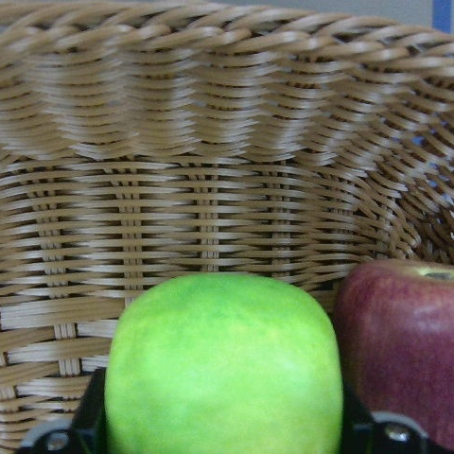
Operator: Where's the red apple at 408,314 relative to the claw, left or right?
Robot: I'd say right.
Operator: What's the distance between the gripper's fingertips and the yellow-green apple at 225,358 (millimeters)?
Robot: 35 mm.
